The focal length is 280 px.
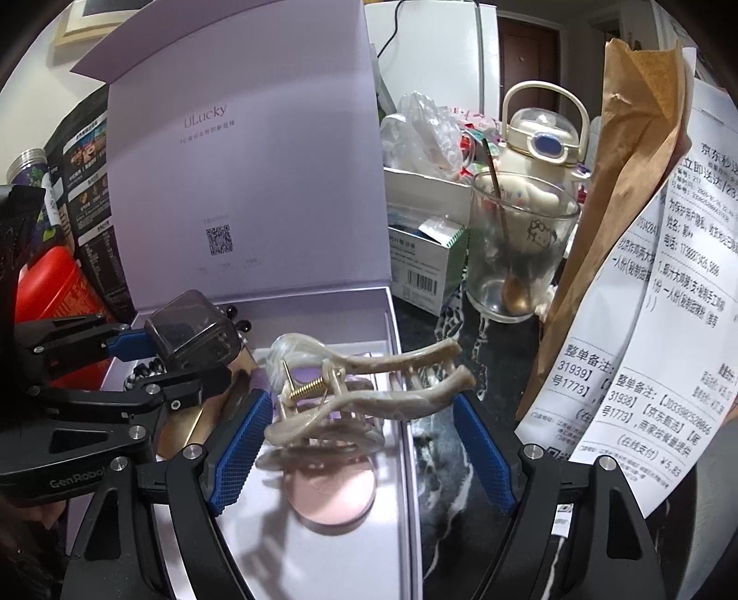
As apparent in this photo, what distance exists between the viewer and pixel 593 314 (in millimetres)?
83

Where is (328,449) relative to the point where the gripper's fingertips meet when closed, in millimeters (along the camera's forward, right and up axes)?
(0, -19, -30)

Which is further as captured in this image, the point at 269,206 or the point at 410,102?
the point at 410,102

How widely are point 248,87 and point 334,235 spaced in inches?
4.60

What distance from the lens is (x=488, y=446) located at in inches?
2.92

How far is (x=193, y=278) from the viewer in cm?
18.0

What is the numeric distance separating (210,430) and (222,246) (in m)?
0.121

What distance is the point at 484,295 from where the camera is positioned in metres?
0.222

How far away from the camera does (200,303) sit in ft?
0.440

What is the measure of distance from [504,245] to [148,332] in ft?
0.770

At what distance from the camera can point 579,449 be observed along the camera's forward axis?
3.51 inches

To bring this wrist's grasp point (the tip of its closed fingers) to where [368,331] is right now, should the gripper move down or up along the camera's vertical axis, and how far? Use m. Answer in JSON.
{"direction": "up", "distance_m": 0.024}

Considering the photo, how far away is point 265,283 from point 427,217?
129mm

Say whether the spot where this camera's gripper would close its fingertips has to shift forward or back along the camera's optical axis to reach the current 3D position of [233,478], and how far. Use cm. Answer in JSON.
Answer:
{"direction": "back", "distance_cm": 6.1}

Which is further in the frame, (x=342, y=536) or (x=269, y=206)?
(x=269, y=206)

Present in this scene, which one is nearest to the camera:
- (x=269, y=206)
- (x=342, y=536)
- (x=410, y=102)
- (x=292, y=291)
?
(x=342, y=536)

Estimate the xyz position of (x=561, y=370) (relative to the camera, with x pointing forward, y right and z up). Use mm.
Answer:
(96, 82, -23)

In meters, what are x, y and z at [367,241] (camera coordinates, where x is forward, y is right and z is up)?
(0.169, 0.002, 0.045)

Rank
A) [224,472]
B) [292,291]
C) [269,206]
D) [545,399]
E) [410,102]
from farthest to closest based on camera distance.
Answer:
1. [410,102]
2. [292,291]
3. [269,206]
4. [545,399]
5. [224,472]

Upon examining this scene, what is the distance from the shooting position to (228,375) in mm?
134

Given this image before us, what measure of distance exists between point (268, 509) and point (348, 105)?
0.805 feet

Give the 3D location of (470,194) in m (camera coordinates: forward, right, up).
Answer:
(0.181, 0.077, 0.087)

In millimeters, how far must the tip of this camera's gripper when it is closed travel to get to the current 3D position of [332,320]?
83

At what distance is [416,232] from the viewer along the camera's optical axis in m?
0.202

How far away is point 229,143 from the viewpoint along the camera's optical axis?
140mm

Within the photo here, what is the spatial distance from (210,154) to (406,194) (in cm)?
14.8

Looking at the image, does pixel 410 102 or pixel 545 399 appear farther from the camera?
pixel 410 102
